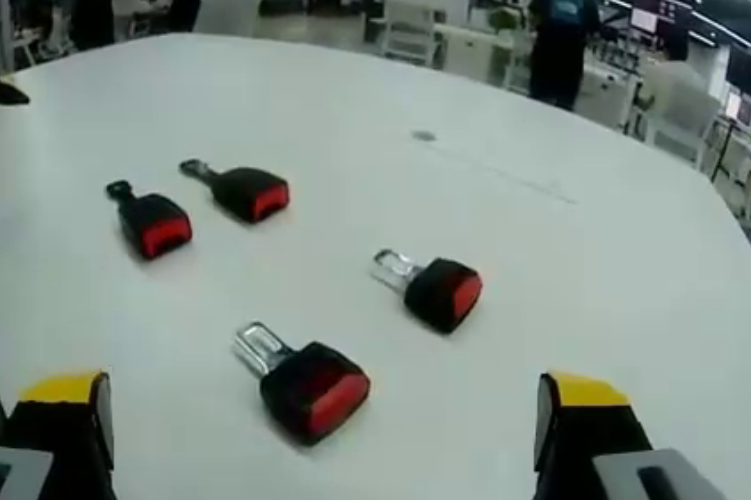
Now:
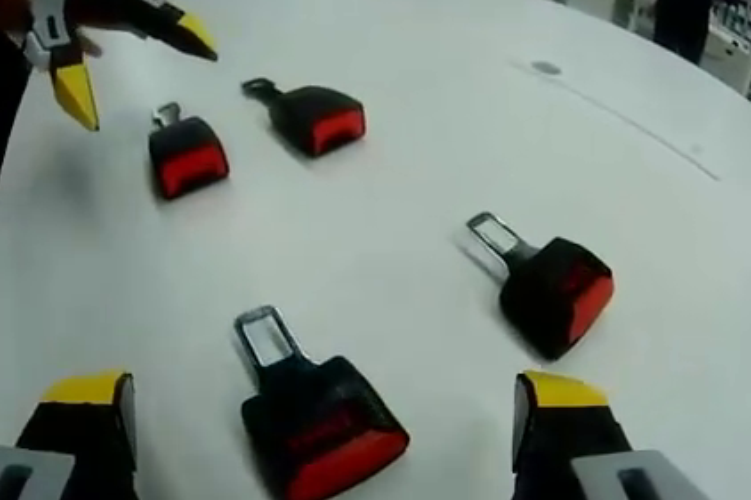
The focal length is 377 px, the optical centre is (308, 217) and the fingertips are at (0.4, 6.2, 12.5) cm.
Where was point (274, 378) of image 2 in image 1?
[276, 361]
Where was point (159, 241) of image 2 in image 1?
[148, 291]
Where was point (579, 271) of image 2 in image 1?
[454, 274]
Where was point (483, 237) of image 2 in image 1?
[386, 266]
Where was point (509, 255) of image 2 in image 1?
[406, 275]
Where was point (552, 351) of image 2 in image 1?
[447, 327]
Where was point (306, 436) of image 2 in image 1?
[303, 390]
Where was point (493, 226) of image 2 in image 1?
[393, 258]
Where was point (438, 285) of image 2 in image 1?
[361, 299]
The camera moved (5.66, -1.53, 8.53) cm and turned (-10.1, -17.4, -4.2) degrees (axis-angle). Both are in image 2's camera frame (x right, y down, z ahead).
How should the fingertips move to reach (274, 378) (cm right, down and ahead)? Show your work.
Match in image 1: (276, 361)
Lens distortion: small
Corrected for the turn = (276, 361) rotated by (10.1, 17.4, 4.2) degrees = (383, 292)
Shift in x = 383 - 274 = 109 px
Pixels from centre = 383 - 308 = 75 px
Depth = (focal length * move right - pixels from centre * move ahead) / shift = (377 * 5.66 - 75 * 8.53) / 109 = (2133.82 - 639.75) / 109 = 1494.07 / 109 = 13.7 cm
Right of the camera: about -1.3 cm
Down from the camera: about 6.3 cm
From the fingertips = (right, down, depth) - fingertips = (-1.3, 6.3, 13.7) - (0.4, 6.2, 12.5) = (-1.7, 0.1, 1.2) cm
Would closing now pinch that exact spot? maybe
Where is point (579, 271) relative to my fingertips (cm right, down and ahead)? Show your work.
Match in image 1: (454, 274)
Lens distortion: too large to triangulate
Depth by eye: about 14.6 cm
Right of the camera: about 13.0 cm
Down from the camera: about 2.6 cm
From the fingertips = (right, down, depth) - fingertips = (13.0, 2.6, 14.6) - (0.4, 6.2, 12.5) = (12.6, -3.6, 2.1) cm
Would closing now pinch that exact spot? no
